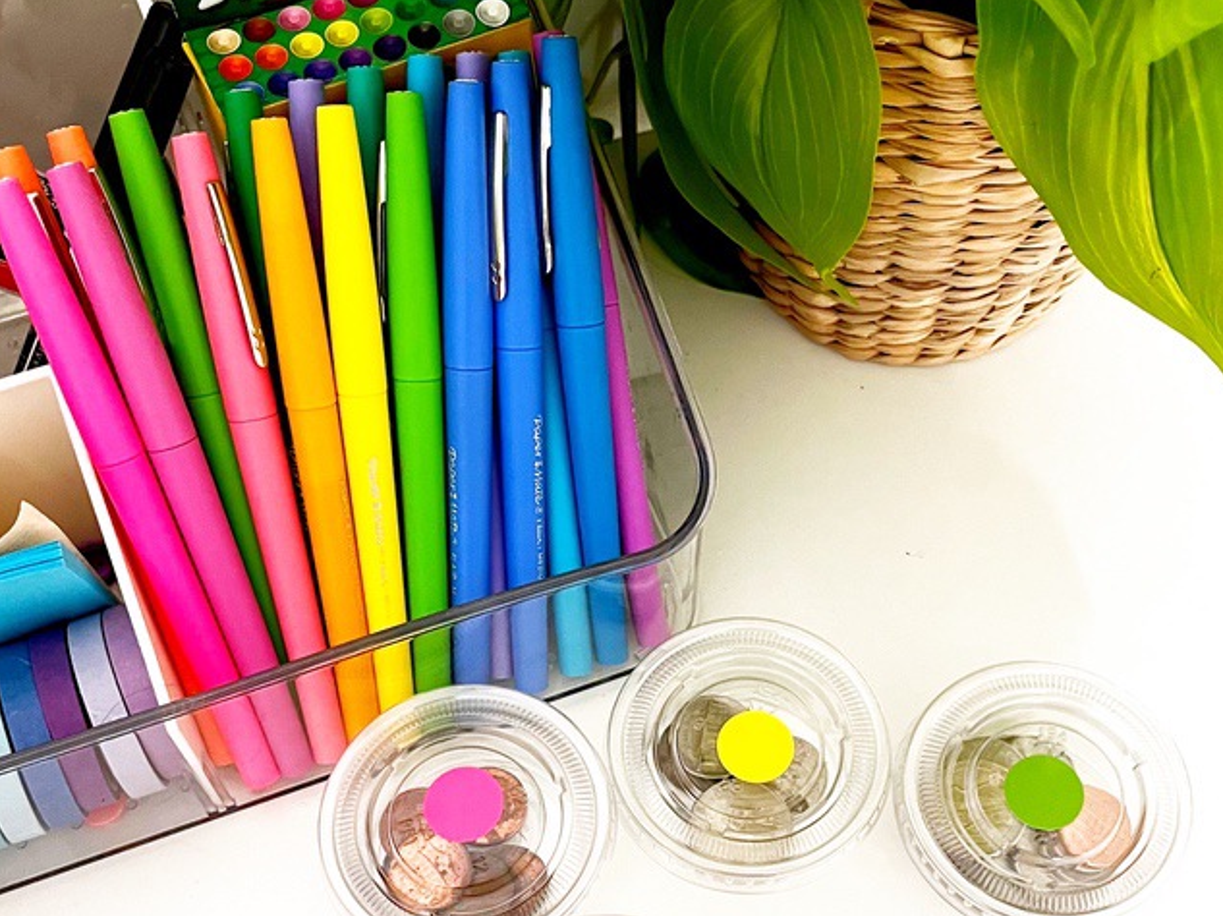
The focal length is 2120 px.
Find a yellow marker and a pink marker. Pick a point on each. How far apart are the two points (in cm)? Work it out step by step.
Yellow marker: pixel (310, 408), depth ≈ 44.8 cm
Pink marker: pixel (257, 428), depth ≈ 44.6 cm
Difference across the image ≈ 1.2 cm
Depth difference = 44.8 − 44.6 = 0.2 cm
Straight-line distance = √(difference across the image² + depth difference²) = √(1.2² + 0.2²) = 1.2 cm
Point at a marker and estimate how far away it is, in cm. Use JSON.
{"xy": [580, 325], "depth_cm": 45.1}
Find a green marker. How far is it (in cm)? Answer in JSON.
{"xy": [414, 373], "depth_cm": 44.8}
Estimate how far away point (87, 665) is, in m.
0.46
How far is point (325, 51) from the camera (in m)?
0.46
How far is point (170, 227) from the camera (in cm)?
43.4
